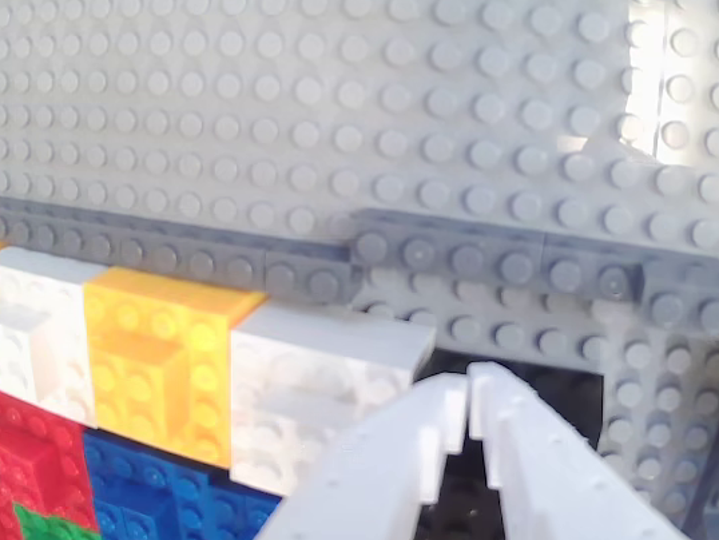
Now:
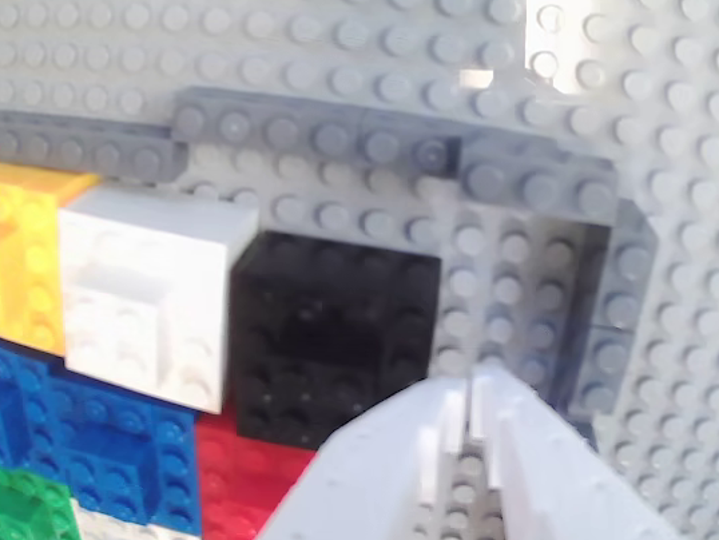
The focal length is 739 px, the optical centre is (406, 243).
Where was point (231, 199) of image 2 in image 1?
[407, 319]
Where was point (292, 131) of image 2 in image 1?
[477, 259]
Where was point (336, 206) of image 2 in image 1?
[512, 326]
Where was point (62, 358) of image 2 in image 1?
[226, 470]
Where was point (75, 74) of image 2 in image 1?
[237, 188]
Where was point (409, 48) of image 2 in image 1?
[585, 174]
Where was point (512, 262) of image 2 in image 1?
[675, 373]
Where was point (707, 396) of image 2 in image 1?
out of view
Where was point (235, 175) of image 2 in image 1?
[412, 296]
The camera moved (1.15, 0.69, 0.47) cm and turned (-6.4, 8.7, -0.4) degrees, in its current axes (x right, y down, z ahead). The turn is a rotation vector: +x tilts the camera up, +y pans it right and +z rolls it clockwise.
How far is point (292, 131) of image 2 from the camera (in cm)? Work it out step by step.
Same point in image 1: (477, 259)
Lens distortion: small
With the camera's turn undone = (477, 259) rotated by (6.4, -8.7, 0.4) degrees = (365, 176)
Parallax in x = 365 − 292 = 73 px
Pixels from centre = 365 − 406 = -41 px
Depth = (focal length × move right − pixels from centre × move ahead) ÷ parallax = (739 × 1.15 − (-41) × 0.47) ÷ 73 = (849.85 − (-19.27)) ÷ 73 = 869.12 ÷ 73 = 11.9 cm
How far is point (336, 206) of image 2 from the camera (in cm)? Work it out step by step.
Same point in image 1: (512, 326)
Lens distortion: small
With the camera's turn undone = (512, 326) rotated by (6.4, -8.7, 0.4) degrees = (398, 243)
Parallax in x = 398 − 336 = 62 px
Pixels from centre = 398 − 406 = -8 px
Depth = (focal length × move right − pixels from centre × move ahead) ÷ parallax = (739 × 1.15 − (-8) × 0.47) ÷ 62 = (849.85 − (-3.76)) ÷ 62 = 853.61 ÷ 62 = 13.8 cm
